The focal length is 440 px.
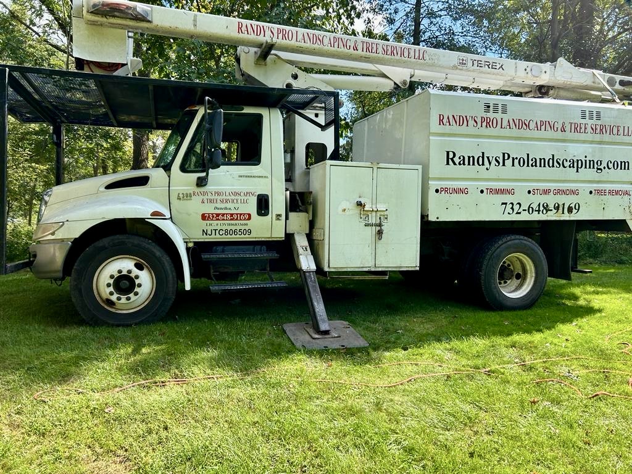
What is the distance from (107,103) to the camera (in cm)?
562

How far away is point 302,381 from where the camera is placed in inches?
138

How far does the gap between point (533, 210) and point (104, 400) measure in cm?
550

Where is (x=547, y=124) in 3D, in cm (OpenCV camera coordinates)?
(309, -150, 582)

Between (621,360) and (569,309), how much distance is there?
2.19 m

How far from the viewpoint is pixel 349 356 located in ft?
13.6

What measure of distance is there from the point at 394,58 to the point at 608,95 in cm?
376

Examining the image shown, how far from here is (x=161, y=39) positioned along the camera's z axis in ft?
29.8

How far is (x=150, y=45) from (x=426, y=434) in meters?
9.27

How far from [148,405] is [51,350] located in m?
1.65

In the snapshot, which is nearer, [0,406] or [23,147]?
[0,406]

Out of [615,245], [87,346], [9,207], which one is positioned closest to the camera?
[87,346]

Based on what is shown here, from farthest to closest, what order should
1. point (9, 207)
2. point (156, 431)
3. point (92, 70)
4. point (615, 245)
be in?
point (9, 207)
point (615, 245)
point (92, 70)
point (156, 431)

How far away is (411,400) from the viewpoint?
3.22 m

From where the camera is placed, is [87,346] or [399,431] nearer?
[399,431]

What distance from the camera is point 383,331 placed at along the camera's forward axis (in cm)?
505

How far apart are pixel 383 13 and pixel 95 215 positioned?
37.3 feet

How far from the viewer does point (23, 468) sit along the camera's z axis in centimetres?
233

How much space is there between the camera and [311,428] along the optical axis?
278cm

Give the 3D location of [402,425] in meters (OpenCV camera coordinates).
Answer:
(0.56, 1.24, 2.86)

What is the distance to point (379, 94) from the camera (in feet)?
43.9

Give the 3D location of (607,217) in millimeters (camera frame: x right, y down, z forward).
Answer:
(4167, -278, 6234)

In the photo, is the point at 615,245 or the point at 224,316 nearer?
the point at 224,316
